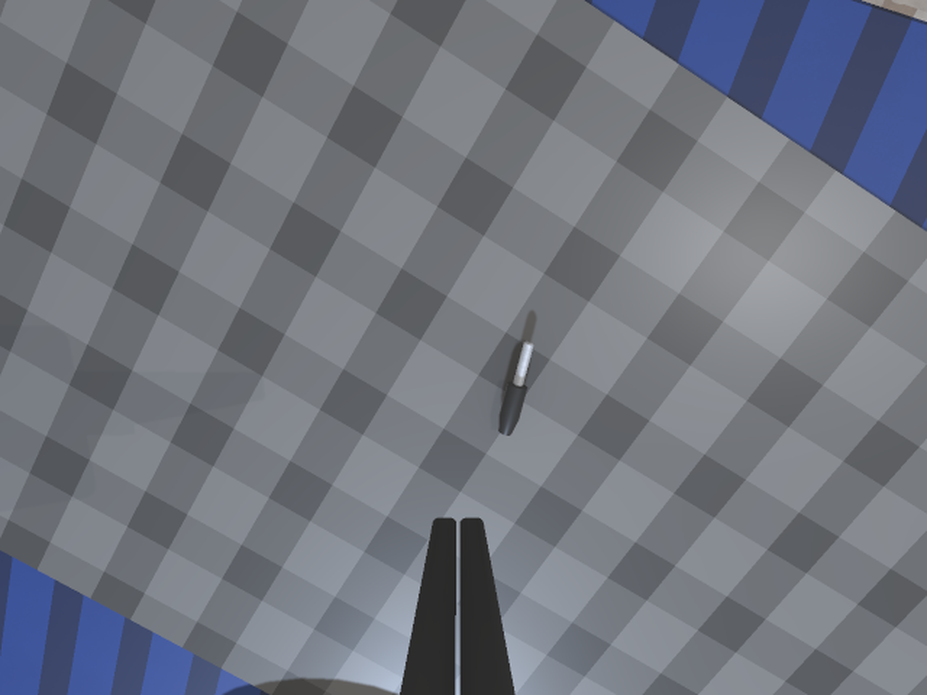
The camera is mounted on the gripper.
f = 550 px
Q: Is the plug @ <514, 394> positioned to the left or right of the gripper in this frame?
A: Right
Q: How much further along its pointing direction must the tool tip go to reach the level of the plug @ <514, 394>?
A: 10.6 cm
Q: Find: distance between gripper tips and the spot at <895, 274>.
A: 20.0 cm
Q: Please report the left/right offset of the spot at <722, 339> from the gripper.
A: Right by 10.3 cm
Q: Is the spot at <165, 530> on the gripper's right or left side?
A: Left
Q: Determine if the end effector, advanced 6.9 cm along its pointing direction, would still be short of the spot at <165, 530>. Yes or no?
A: Yes
